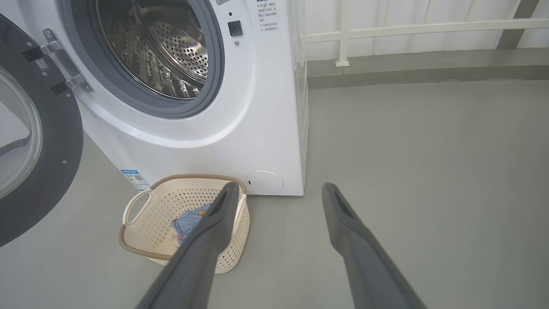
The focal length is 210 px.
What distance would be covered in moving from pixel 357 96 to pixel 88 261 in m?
1.116

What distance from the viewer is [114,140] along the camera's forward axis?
55.3cm

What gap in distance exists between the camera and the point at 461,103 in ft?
2.654

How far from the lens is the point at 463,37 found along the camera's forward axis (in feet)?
3.304

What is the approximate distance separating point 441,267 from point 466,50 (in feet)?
3.766

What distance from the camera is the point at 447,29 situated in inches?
34.99

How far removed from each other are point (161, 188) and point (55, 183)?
213mm

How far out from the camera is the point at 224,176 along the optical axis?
548 mm

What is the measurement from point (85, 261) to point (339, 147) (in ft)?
2.725

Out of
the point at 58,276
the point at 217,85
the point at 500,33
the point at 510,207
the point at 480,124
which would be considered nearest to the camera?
the point at 217,85

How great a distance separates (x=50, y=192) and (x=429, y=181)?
0.895 metres

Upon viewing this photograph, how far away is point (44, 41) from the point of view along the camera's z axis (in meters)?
0.391

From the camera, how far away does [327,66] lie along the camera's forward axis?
107.8 cm

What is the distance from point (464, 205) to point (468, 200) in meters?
0.020

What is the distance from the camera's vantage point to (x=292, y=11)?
1.071 feet

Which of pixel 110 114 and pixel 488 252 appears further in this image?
pixel 110 114

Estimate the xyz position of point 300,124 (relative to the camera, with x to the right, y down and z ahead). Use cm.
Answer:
(5.6, -6.4, 44.1)

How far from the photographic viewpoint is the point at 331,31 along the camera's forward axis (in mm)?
1033

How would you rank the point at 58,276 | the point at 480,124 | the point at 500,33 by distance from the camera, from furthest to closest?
the point at 500,33
the point at 480,124
the point at 58,276

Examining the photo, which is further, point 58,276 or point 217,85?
point 58,276

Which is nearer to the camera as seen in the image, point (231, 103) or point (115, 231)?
point (231, 103)

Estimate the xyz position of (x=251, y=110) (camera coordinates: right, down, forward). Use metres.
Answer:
(-0.043, -0.090, 0.423)

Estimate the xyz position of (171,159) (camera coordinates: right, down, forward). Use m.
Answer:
(-0.269, 0.009, 0.566)
